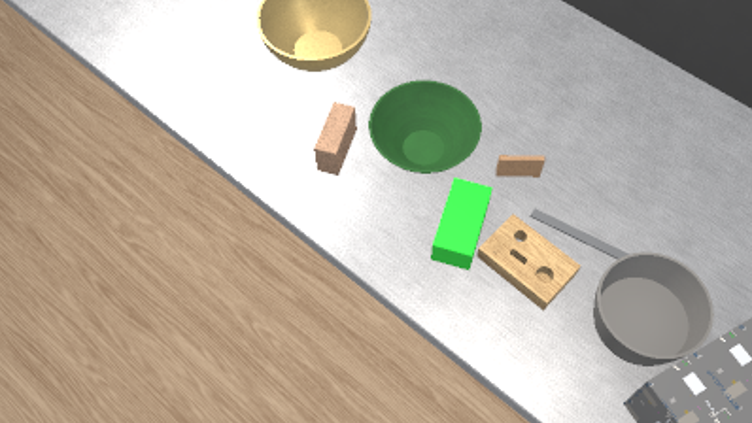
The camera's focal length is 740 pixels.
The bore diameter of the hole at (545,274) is 0.024m.
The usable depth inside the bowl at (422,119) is 0.057m.
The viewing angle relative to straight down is 29°.
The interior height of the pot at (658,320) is 0.053m.
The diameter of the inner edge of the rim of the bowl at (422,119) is 0.152m.
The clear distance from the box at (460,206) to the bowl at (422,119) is 0.014m.
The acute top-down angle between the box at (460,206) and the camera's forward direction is 20°.
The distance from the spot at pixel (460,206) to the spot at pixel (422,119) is 0.176m.
